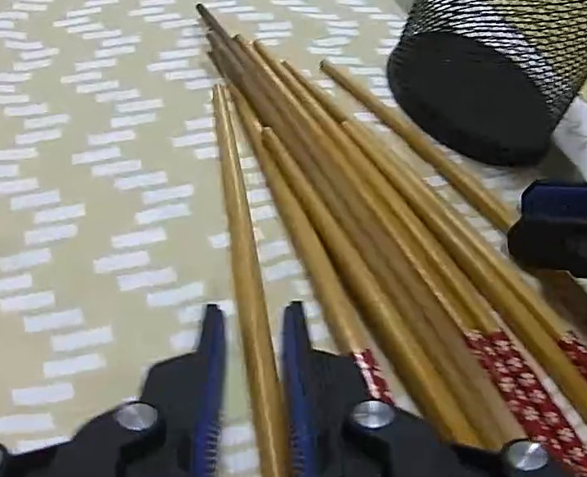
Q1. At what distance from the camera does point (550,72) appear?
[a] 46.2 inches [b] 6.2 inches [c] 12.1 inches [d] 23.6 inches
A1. [b] 6.2 inches

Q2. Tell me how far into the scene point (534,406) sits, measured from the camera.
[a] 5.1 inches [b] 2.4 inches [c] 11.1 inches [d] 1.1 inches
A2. [a] 5.1 inches

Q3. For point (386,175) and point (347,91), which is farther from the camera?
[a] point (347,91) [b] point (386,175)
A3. [a] point (347,91)

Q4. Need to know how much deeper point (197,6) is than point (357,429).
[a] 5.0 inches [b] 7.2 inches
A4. [a] 5.0 inches

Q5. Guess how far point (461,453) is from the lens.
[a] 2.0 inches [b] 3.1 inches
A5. [b] 3.1 inches

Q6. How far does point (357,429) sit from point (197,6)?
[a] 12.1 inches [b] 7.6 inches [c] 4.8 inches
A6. [b] 7.6 inches

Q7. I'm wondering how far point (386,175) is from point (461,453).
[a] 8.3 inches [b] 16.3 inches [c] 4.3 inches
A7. [c] 4.3 inches

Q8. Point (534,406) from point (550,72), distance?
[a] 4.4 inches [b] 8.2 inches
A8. [a] 4.4 inches

